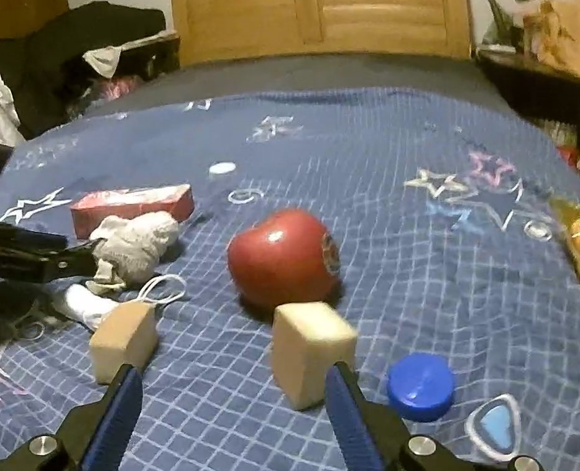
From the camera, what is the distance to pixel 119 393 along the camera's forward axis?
0.296 feet

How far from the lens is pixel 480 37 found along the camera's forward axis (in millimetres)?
1486

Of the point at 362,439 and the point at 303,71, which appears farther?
the point at 303,71

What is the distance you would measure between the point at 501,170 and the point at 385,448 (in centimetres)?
45.8

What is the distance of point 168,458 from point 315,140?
0.527 m

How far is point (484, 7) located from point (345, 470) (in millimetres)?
1954

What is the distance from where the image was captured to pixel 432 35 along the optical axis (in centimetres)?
150.4

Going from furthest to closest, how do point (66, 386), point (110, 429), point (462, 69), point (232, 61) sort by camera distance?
point (232, 61) → point (462, 69) → point (66, 386) → point (110, 429)

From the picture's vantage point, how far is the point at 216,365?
0.759 ft

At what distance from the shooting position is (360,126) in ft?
2.132

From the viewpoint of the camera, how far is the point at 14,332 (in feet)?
0.836

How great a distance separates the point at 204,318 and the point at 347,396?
0.191 metres

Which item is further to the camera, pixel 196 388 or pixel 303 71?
pixel 303 71

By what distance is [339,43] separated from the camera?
1.655m

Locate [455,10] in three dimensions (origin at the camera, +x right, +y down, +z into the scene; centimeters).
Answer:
(79.1, -103.7, 141.6)

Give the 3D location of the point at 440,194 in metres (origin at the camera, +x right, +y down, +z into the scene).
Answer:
(0.167, -0.048, 0.400)

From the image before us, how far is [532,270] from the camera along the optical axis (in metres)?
0.271

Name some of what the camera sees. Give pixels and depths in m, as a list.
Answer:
- wooden headboard [321,4]: 1.595 m
- blue cap [421,386]: 0.190 m
- red apple [284,259]: 0.248 m
